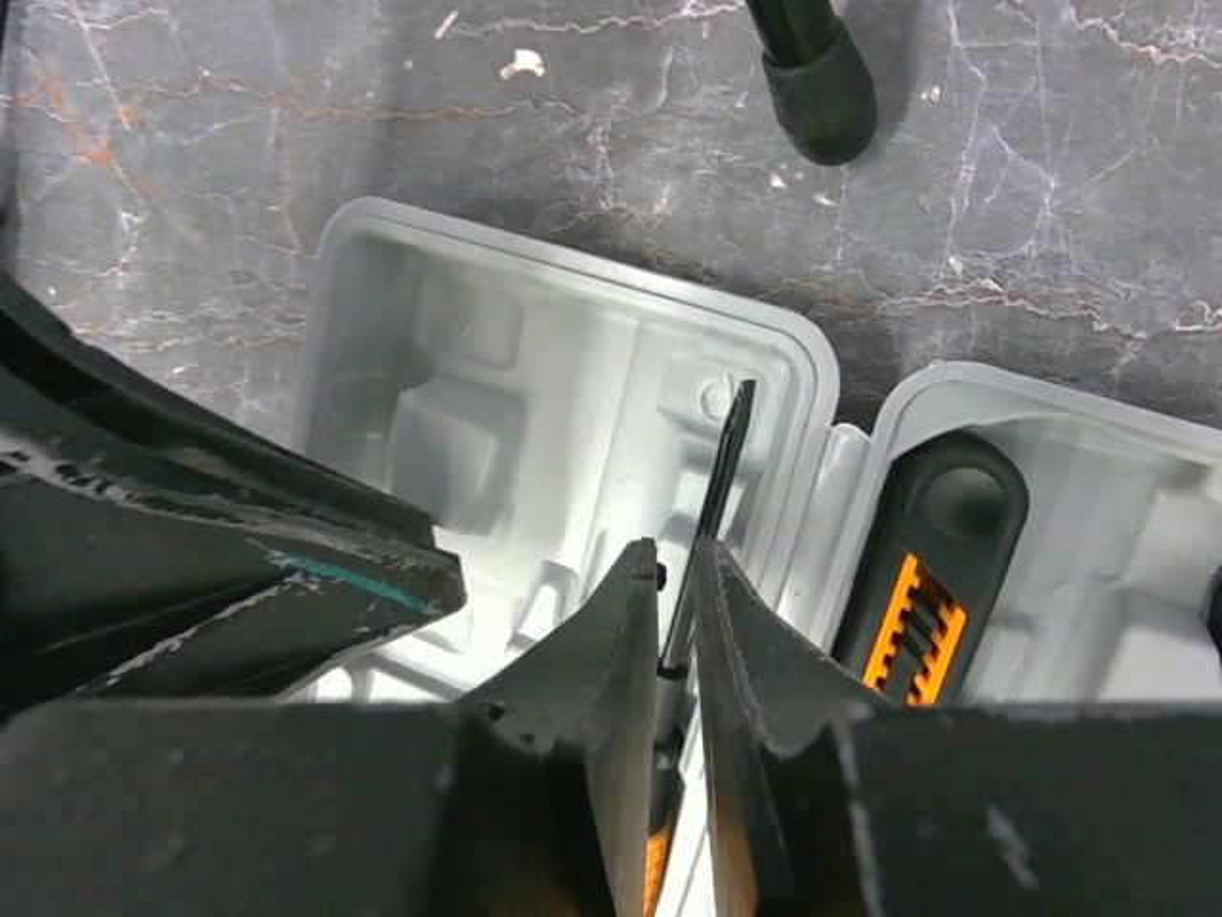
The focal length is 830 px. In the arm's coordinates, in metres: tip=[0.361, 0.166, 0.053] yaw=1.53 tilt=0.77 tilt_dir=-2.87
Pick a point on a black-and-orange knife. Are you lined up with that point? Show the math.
Black-and-orange knife: at (928, 554)
Spot straight below the gripper: (720, 519)
Gap right in the picture ≈ 0.043 m
Gap up in the picture ≈ -0.002 m
Picture right, in the arm's axes = (cos(yaw), sin(yaw)) = (cos(1.53), sin(1.53)) = (0.041, 0.999)
Picture up, in the arm's axes = (-sin(yaw), cos(yaw)) = (-0.999, 0.041)
Move = gap right × picture right + gap up × picture up = 0.043 × (0.041, 0.999) + (-0.002) × (-0.999, 0.041) = (0.004, 0.043) m
Goal = tip + move = (0.361, 0.166) + (0.004, 0.043) = (0.365, 0.209) m
Length of the move = √(0.004² + 0.043²) = 0.043 m
Lined up (within 0.02 m)? 0.043 ≥ 0.02, so no
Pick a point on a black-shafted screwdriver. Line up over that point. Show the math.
Black-shafted screwdriver: at (720, 465)
Spot straight below the gripper: (720, 519)
Gap right in the picture ≈ 0.000 m
Gap up in the picture ≈ 0.012 m
Picture right, in the arm's axes = (cos(yaw), sin(yaw)) = (cos(1.53), sin(1.53)) = (0.041, 0.999)
Picture up, in the arm's axes = (-sin(yaw), cos(yaw)) = (-0.999, 0.041)
Move = gap right × picture right + gap up × picture up = 0.000 × (0.041, 0.999) + 0.012 × (-0.999, 0.041) = (-0.012, 0.000) m
Goal = tip + move = (0.361, 0.166) + (-0.012, 0.000) = (0.349, 0.166) m
Length of the move = √((-0.012)² + 0.000²) = 0.012 m
Lined up already (within 0.02 m)? 0.012 < 0.02, so yes
